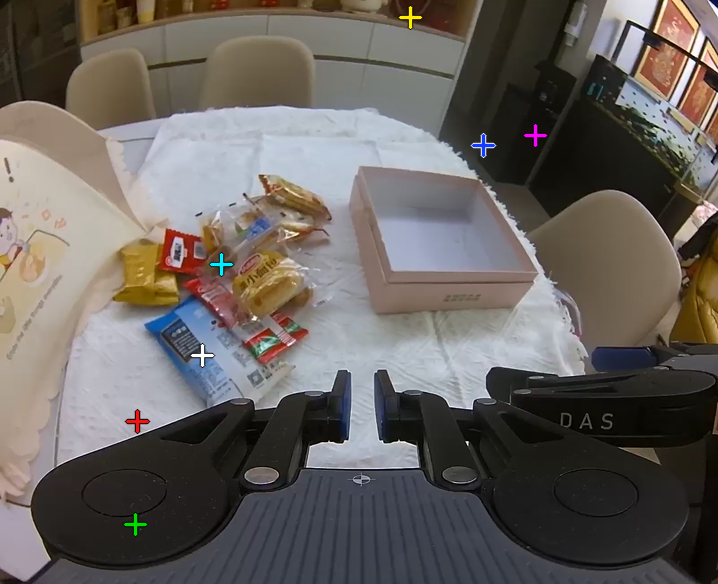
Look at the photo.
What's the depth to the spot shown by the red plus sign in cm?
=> 26
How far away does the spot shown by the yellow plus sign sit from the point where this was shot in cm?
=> 118
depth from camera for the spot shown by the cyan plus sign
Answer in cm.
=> 34
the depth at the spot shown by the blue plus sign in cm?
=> 229
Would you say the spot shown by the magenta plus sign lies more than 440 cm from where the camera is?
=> No.
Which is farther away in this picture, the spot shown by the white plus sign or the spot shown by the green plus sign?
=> spot shown by the white plus sign
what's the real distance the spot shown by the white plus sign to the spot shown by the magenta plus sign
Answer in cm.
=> 245
